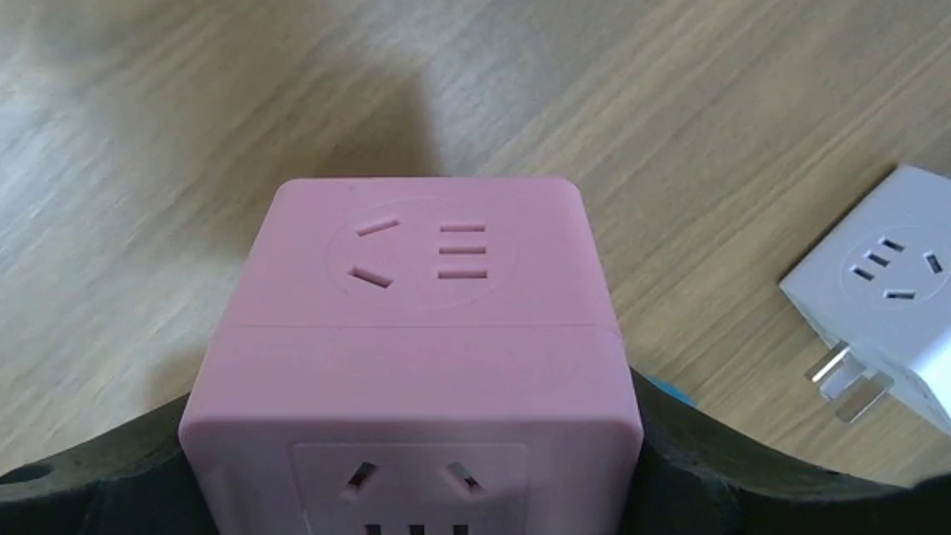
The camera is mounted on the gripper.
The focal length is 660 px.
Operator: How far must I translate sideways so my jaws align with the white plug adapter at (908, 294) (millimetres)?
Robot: Right 143 millimetres
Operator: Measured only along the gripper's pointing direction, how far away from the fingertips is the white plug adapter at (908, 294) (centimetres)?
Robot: 3.8 centimetres
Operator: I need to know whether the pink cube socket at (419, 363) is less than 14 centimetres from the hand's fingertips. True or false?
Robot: True
